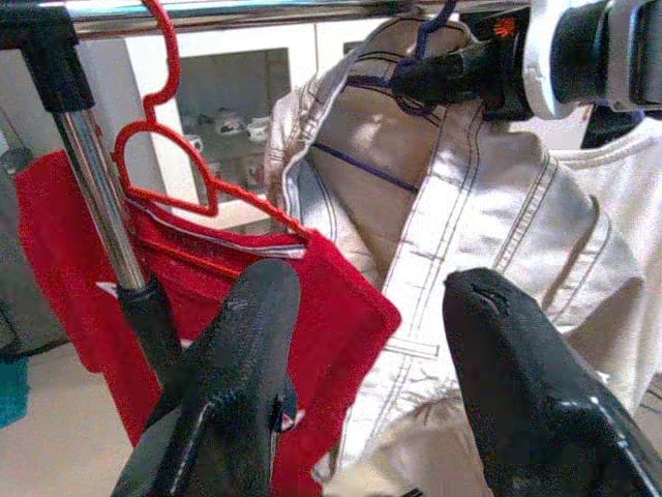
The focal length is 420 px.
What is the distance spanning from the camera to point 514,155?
0.280m

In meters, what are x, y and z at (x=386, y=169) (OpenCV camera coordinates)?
(0.042, -0.066, 0.353)

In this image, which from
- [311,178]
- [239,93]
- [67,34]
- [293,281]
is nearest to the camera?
[293,281]

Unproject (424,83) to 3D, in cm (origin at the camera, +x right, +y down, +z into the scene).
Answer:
(5.9, -11.0, 28.0)

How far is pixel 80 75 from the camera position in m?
0.212

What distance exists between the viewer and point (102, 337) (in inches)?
14.02

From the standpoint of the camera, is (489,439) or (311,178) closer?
(489,439)

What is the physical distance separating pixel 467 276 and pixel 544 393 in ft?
0.114

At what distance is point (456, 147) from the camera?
0.967 feet

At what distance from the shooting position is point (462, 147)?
0.293 meters

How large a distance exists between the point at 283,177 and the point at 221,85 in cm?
59.5

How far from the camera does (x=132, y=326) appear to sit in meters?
0.302

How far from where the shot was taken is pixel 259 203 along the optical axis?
0.873 ft

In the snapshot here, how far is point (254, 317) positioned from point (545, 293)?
0.274 meters

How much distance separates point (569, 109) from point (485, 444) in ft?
0.746

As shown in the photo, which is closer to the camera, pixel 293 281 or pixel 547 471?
pixel 547 471

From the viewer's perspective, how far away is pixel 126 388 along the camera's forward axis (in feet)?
1.281

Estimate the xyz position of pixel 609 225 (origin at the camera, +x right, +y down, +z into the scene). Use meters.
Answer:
(0.175, -0.014, 0.268)

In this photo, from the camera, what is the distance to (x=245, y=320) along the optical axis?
2.85 inches

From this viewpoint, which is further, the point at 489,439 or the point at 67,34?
the point at 67,34

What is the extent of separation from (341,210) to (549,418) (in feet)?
1.098

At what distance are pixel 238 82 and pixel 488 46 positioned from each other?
0.710 m

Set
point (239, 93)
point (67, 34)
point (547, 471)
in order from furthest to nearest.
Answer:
point (239, 93)
point (67, 34)
point (547, 471)
